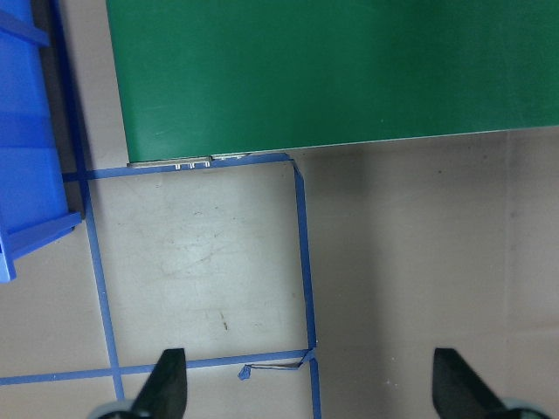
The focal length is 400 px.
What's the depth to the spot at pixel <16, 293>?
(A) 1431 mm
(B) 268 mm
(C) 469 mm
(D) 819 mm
(C) 469 mm

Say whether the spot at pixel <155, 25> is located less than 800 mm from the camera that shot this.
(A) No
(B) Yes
(B) Yes

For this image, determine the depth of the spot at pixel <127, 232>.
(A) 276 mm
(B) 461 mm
(B) 461 mm

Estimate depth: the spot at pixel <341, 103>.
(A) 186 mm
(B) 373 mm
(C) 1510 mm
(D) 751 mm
(B) 373 mm

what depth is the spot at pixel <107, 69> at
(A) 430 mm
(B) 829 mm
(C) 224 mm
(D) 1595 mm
(A) 430 mm

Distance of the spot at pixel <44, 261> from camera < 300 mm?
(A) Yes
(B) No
(B) No

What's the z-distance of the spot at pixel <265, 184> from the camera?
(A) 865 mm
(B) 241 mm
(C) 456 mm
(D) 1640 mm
(C) 456 mm

